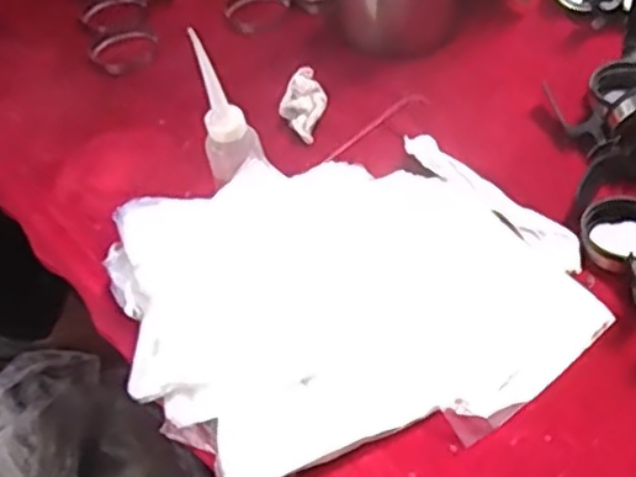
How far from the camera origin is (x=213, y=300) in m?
0.589

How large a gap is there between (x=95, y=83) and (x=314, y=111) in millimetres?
255

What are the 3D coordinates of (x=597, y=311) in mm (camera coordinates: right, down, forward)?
(214, 55, 577)

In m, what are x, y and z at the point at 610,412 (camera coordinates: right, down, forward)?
(0.204, 0.121, 0.519)

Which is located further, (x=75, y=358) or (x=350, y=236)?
(x=75, y=358)

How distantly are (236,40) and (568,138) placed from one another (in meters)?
0.395

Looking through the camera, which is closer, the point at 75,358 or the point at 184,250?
the point at 184,250

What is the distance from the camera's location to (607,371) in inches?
21.28

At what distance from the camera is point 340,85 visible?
2.667 feet

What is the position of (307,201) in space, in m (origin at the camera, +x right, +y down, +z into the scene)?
(-0.006, -0.029, 0.650)

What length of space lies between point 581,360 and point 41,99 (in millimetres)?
598

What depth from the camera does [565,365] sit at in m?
0.549

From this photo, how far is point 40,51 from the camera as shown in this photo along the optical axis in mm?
900

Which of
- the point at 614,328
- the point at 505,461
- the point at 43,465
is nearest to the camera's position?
the point at 505,461

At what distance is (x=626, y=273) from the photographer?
0.590 m

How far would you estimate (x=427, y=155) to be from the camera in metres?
0.700

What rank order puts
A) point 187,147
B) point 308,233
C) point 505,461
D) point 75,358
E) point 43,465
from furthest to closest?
point 75,358 > point 43,465 > point 187,147 > point 308,233 > point 505,461

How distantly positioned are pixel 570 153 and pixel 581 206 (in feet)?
0.261

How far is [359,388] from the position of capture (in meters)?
0.550

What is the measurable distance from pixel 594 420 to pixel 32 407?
2.523 feet

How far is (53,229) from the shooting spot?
71.8 centimetres

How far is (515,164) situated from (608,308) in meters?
0.179
